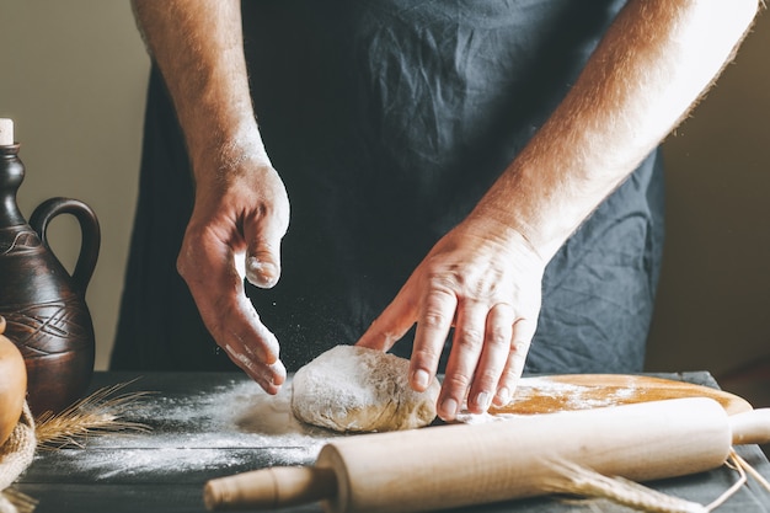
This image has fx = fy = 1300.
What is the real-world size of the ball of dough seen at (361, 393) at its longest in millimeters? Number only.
119

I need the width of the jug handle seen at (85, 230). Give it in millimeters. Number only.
49

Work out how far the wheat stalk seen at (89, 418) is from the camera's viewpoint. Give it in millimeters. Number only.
1081

